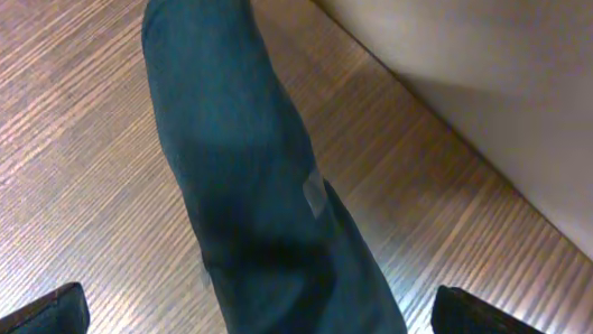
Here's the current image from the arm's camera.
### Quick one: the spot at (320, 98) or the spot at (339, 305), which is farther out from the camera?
spot at (320, 98)

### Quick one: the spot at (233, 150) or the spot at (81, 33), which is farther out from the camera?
spot at (81, 33)

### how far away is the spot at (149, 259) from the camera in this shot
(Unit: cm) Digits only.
20.2

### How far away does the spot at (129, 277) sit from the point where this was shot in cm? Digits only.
19.8

